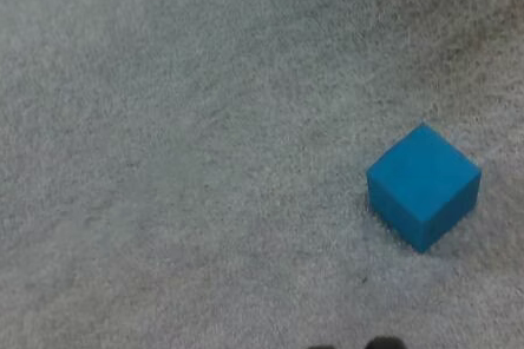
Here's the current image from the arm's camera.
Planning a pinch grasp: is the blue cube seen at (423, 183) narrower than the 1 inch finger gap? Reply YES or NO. NO
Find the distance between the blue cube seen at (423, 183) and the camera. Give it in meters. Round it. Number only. 0.30
